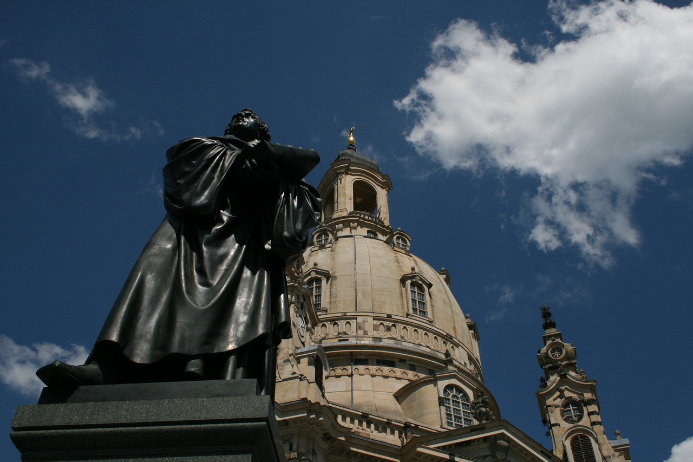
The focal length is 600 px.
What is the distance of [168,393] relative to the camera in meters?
3.37

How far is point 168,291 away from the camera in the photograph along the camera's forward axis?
12.9ft

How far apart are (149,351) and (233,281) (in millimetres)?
728

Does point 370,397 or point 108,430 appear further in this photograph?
point 370,397

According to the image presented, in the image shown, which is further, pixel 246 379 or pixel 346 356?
pixel 346 356

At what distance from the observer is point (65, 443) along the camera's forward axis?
312 centimetres

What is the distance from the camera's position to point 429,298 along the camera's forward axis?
46656 millimetres

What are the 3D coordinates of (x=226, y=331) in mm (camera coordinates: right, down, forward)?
(-763, 638, 3826)

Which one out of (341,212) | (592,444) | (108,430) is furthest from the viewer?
(341,212)

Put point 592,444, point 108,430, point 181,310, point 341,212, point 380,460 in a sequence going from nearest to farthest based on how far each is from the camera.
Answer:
point 108,430 → point 181,310 → point 380,460 → point 592,444 → point 341,212

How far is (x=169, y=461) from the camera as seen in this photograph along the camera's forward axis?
10.1 feet

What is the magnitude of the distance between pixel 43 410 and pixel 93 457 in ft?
1.26

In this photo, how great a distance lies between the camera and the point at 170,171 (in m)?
4.48

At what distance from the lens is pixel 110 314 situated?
146 inches

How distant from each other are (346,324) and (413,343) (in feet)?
15.7

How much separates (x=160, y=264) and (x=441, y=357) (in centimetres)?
3966

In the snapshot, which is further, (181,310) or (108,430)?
(181,310)

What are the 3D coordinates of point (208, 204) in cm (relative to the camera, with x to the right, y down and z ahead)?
(-97, -19, 425)

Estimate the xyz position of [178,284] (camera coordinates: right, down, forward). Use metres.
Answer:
(-1.11, 0.35, 4.00)

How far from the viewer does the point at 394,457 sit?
91.9 ft

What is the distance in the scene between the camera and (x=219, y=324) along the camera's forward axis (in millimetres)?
3859

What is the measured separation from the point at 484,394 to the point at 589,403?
6600mm

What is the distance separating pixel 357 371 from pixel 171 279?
35290 mm
